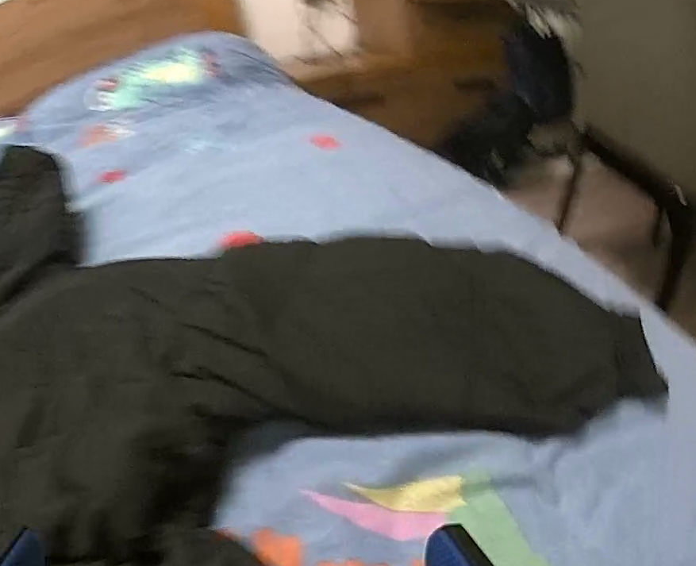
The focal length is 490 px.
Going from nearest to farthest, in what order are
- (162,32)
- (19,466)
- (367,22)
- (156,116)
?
(19,466), (156,116), (162,32), (367,22)

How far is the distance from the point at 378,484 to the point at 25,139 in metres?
1.220

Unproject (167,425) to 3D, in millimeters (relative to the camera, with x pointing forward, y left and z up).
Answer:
(242, 96, -76)

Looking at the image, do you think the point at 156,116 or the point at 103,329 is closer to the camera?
the point at 103,329

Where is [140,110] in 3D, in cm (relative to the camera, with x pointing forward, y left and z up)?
(109.9, 48.7, 45.5)

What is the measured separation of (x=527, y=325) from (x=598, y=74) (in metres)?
0.862

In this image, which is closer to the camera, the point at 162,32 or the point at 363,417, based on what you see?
the point at 363,417

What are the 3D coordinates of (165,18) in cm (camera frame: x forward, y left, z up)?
(144.5, 55.5, 95.6)

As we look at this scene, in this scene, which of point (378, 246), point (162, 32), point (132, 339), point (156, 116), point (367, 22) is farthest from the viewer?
point (367, 22)

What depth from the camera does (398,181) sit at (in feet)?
1.988

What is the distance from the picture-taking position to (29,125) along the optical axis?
1048 mm

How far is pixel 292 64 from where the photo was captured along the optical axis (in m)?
1.651

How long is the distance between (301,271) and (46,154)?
0.441m

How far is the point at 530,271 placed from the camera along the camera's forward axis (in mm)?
353

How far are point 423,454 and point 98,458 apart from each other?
0.616ft

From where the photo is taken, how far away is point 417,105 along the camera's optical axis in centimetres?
164.9

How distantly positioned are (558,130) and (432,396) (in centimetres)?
179.3

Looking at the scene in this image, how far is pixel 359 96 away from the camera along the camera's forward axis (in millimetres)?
1560

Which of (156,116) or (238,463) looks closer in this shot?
(238,463)

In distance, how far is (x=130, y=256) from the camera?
51.8 cm

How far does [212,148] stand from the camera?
30.76 inches

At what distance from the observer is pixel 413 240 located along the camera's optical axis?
38.5 cm

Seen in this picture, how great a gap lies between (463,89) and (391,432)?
165.3 cm
